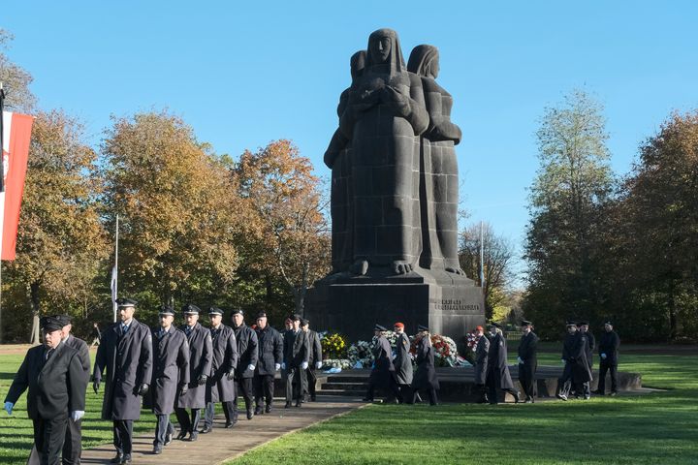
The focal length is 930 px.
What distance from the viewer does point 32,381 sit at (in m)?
9.73

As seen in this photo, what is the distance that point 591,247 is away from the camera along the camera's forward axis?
57.6 meters

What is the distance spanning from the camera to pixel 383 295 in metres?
24.0

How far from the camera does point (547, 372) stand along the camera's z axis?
76.9 feet

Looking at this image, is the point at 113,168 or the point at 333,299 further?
the point at 113,168

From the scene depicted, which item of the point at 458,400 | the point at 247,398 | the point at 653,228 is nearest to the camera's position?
the point at 247,398

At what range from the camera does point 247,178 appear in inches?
2469

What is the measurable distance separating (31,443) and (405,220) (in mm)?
13602

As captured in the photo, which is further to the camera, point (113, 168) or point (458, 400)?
point (113, 168)

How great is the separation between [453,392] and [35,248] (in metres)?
37.4

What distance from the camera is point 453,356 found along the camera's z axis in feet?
77.5

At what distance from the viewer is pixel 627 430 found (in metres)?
14.7

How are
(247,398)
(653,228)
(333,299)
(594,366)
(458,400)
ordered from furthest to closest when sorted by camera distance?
(653,228) → (594,366) → (333,299) → (458,400) → (247,398)

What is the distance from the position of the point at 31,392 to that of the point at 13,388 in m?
0.62

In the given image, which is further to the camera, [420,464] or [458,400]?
[458,400]

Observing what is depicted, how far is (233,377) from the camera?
48.7 ft

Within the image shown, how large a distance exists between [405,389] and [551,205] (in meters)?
44.0

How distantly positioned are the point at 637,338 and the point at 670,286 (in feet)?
14.3

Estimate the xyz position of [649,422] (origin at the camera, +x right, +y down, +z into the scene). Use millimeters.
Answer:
(5066, 3216, 15711)

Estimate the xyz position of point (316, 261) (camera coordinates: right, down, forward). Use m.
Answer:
(-2.07, 1.82, 59.25)

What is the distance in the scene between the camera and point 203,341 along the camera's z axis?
13766mm

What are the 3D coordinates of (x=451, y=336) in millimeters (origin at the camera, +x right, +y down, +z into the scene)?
(2724, 2775, 24781)

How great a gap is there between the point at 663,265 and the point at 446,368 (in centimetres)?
3300
